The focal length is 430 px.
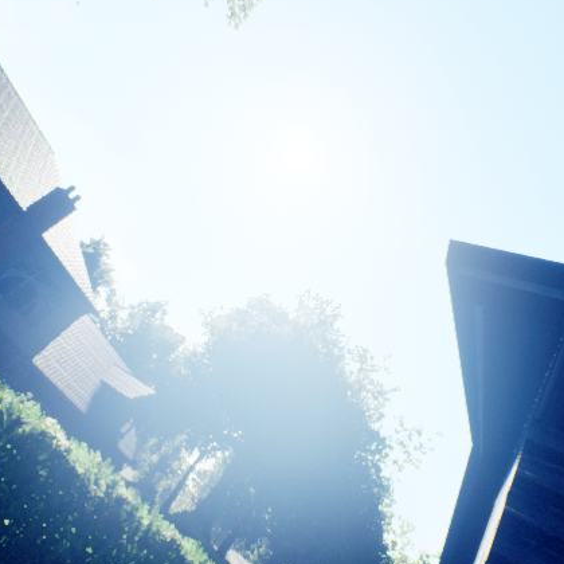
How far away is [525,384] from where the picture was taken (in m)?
3.50

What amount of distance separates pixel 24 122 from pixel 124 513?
57.5 ft

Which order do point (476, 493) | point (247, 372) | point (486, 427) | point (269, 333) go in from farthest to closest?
1. point (247, 372)
2. point (269, 333)
3. point (476, 493)
4. point (486, 427)

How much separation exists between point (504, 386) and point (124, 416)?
24.3m

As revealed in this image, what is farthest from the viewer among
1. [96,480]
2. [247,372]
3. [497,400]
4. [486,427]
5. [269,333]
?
[247,372]

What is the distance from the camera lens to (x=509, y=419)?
478cm

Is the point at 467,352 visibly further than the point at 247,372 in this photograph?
No

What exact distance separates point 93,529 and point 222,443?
163 ft

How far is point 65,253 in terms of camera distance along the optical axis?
740 inches

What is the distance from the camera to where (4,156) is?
16.2 metres

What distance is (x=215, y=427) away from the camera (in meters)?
50.8

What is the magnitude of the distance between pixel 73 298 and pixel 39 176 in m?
5.69

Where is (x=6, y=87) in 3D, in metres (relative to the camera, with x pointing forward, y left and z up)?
(18.58, 12.28, 8.61)

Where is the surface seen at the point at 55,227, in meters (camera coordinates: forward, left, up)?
(18.73, 10.11, 2.41)

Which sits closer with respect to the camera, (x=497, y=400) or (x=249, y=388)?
(x=497, y=400)

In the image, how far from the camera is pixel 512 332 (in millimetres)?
2739

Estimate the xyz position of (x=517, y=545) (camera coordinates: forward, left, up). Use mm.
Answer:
(2410, -1284, -1446)

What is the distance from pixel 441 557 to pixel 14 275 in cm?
2376

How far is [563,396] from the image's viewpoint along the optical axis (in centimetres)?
262

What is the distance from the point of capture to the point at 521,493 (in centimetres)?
259

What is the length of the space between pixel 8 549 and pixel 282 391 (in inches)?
1402

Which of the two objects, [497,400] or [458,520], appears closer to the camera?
[497,400]

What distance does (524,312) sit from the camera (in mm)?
2187
